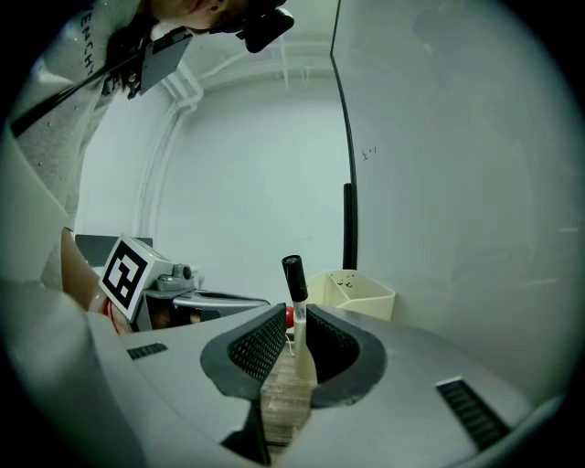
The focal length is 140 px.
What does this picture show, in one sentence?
A close wide-angle view shows a gripper with a capped marker between its fingers, beside a pale board and a small cream container, with a person at the left.

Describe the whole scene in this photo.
A gripper with dark, textured fingertips holds a marker upright in front of a cream-coloured open container. A large, smooth pale board stands on the right, with a plain wall behind. On the left is a person in a light top, near a device carrying a black-and-white square tag.

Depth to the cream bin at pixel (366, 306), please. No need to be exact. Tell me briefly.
The cream bin at pixel (366, 306) appears at a camera distance of 5 in.

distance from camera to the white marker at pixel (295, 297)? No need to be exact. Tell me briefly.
The depth of the white marker at pixel (295, 297) is 4 in.

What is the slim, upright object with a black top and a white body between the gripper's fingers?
A marker

